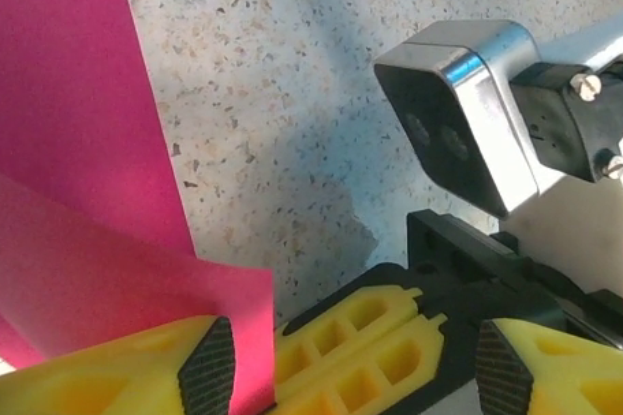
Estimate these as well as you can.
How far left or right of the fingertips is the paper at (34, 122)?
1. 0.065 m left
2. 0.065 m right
1. 0.065 m left
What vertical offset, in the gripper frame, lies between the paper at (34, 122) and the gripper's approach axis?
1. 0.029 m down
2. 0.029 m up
2. 0.029 m up
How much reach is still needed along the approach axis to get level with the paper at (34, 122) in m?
0.028 m.
